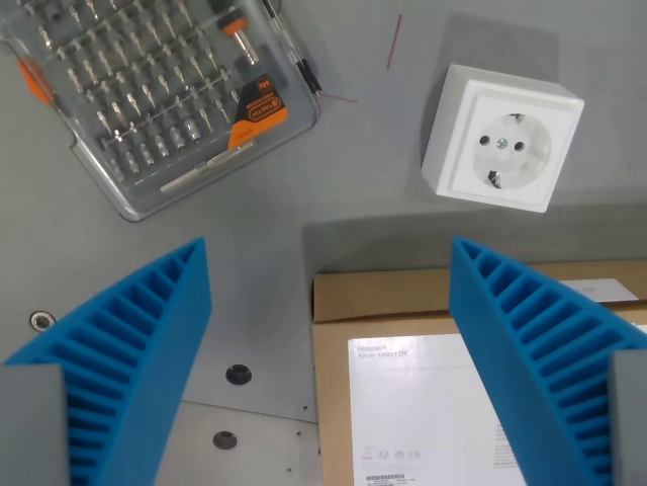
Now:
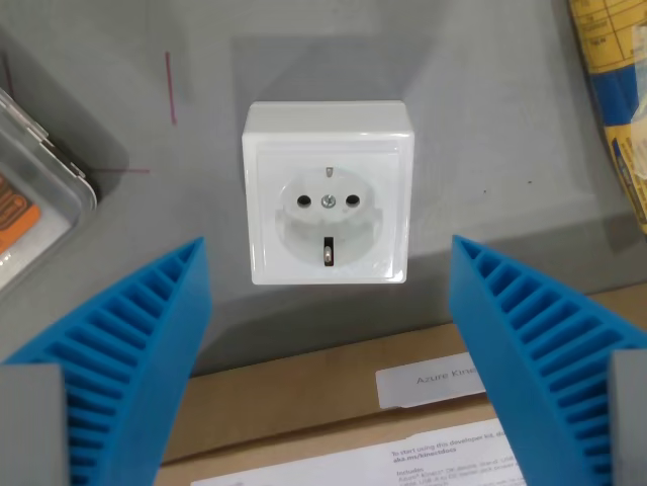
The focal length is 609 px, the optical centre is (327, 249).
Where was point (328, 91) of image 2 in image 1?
[506, 66]
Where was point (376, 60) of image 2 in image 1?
[547, 50]
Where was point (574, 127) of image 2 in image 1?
out of view
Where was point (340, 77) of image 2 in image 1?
[518, 58]
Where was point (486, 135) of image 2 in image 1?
[608, 122]
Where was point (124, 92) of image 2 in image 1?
[361, 38]
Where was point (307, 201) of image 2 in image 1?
[486, 141]
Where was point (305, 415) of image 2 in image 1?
[444, 303]
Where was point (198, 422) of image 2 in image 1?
[354, 299]
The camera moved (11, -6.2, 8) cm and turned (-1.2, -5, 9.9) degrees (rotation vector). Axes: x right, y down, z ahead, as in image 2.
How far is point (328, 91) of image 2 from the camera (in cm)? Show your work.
Same point in image 1: (506, 66)
Lens distortion: small
Corrected for the turn = (506, 66) rotated by (1.2, 5, -9.9) degrees = (530, 13)
Shift in x = 530 - 328 = 202 px
Pixels from centre = 530 - 327 = 203 px
Depth = (focal length * move right - pixels from centre * move ahead) / shift = (609 * 11 - 203 * 8) / 202 = (6699 - 1624) / 202 = 5075 / 202 = 25.1 cm
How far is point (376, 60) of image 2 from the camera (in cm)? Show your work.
Same point in image 1: (547, 50)
Lens distortion: small
Corrected for the turn = (547, 50) rotated by (1.2, 5, -9.9) degrees = (570, -12)
Shift in x = 570 - 376 = 194 px
Pixels from centre = 570 - 327 = 243 px
Depth = (focal length * move right - pixels from centre * move ahead) / shift = (609 * 11 - 243 * 8) / 194 = (6699 - 1944) / 194 = 4755 / 194 = 24.5 cm
